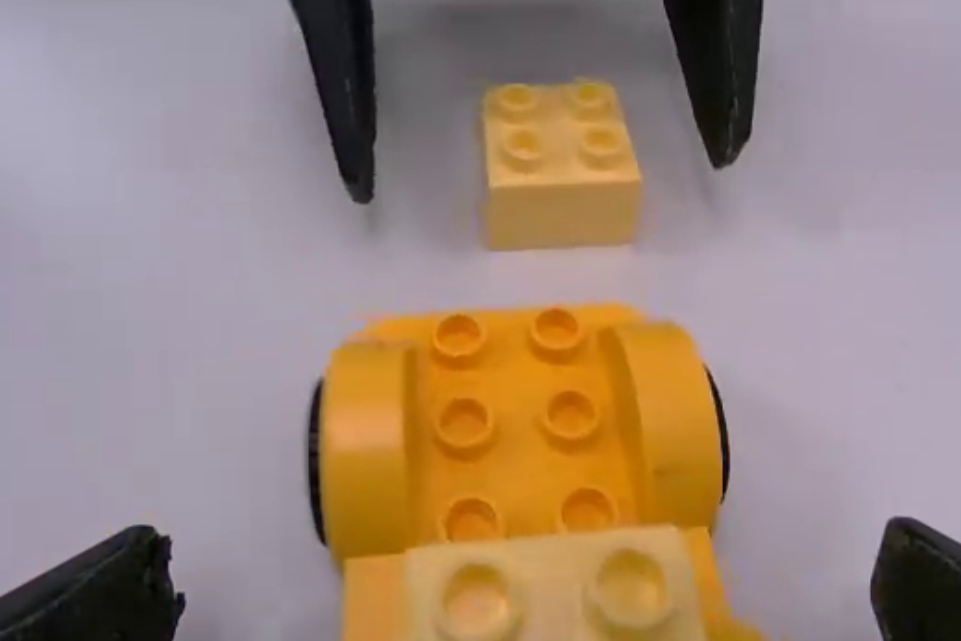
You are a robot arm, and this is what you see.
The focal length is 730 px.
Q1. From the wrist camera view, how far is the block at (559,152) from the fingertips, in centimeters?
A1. Measured from the fingertips, the block at (559,152) is 9.0 cm away.

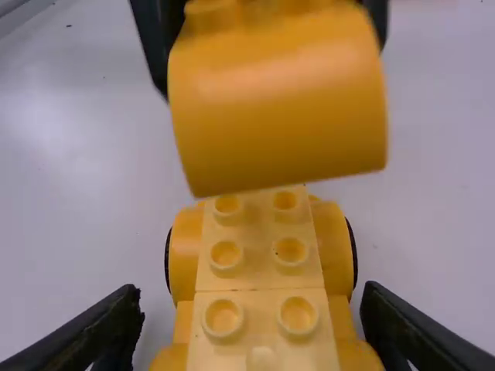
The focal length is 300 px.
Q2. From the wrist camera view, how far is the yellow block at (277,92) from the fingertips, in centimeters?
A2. Measured from the fingertips, the yellow block at (277,92) is 7.1 cm away.

